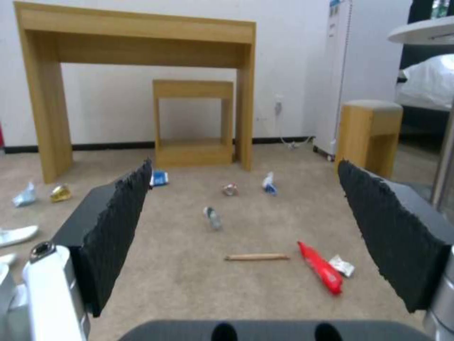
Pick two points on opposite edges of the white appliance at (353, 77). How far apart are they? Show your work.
True size ~ 57.9 cm
Opposite edges: (322, 74), (395, 83)
Size in the image = sqrt((395 - 322)**2 + (83 - 74)**2) = 74 px
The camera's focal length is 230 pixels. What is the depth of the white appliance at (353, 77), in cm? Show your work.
Depth = focal length * true size / size in the image = 230 * 57.9 / 74 = 180.0 cm
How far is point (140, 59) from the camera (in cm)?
166.9
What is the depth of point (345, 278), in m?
0.820
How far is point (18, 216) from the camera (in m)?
1.088
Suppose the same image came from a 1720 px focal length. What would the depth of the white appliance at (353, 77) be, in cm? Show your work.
Depth = focal length * true size / size in the image = 1720 * 57.9 / 74 = 1345.8 cm
